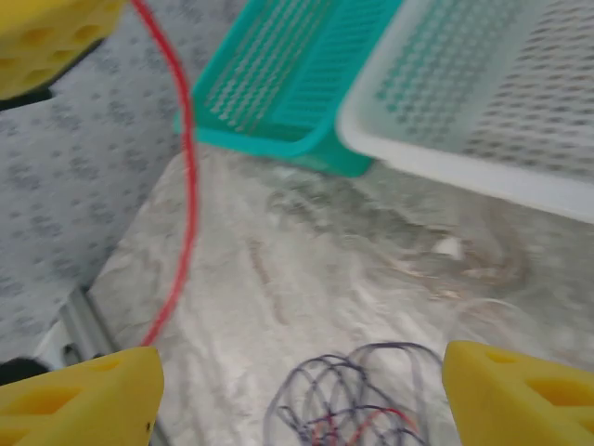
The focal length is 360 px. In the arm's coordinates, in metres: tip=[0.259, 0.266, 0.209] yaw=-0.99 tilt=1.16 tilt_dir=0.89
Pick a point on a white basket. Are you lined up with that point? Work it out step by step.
White basket: at (471, 97)
Going straight down, the gripper lands at: (481, 425)
Offset right in the picture ≈ 0.068 m (measured parallel to the ground, though from here the point appears left of the landing spot)
Offset up in the picture ≈ 0.237 m
Picture right, in the arm's axes = (cos(yaw), sin(yaw)) = (cos(-0.99), sin(-0.99)) = (0.549, -0.836)
Picture up, in the arm's axes = (-sin(yaw), cos(yaw)) = (0.836, 0.549)
Move = offset right * picture right + offset up * picture up = 0.068 * (0.549, -0.836) + 0.237 * (0.836, 0.549) = (0.235, 0.073) m
New position = tip + move = (0.259, 0.266) + (0.235, 0.073) = (0.494, 0.339) m
Length of the move = sqrt(0.235^2 + 0.073^2) = 0.246 m
Lined up (within 0.02 m)? 0.246 >= 0.02, so no
